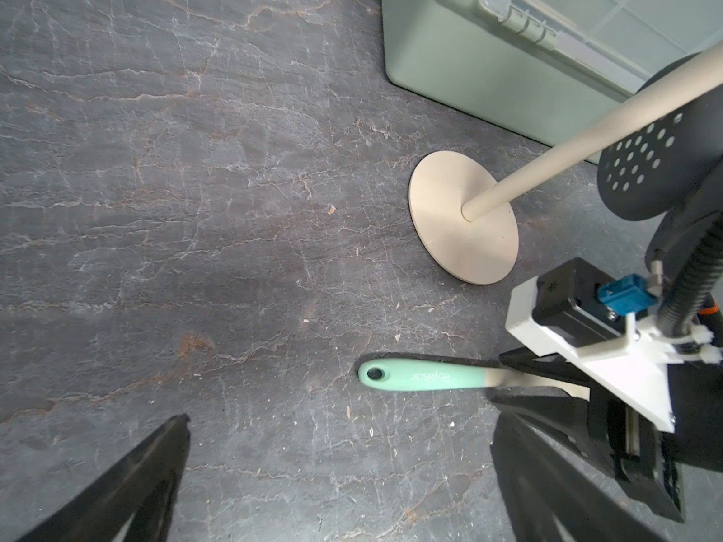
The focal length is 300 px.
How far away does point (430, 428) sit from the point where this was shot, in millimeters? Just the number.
237
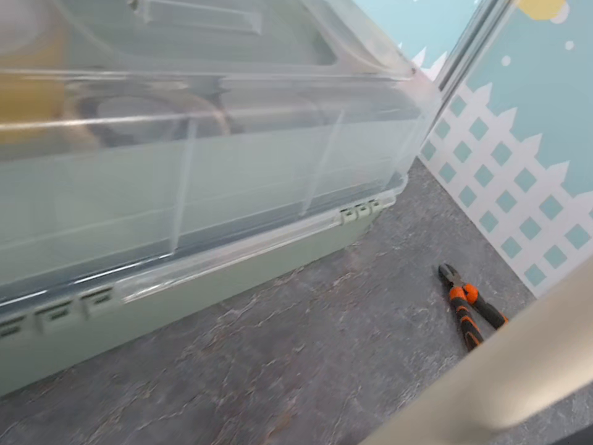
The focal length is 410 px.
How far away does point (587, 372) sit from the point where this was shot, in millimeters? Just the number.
65
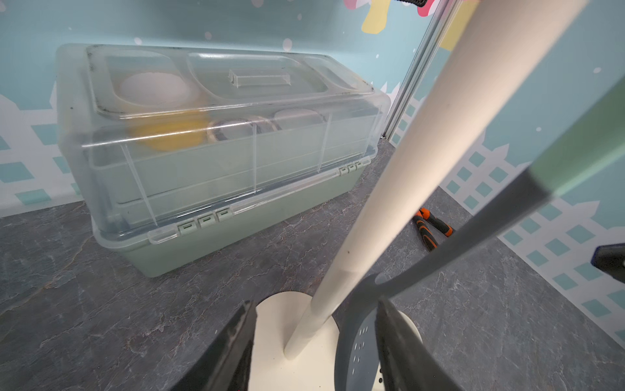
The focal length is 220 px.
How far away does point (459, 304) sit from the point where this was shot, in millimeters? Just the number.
381
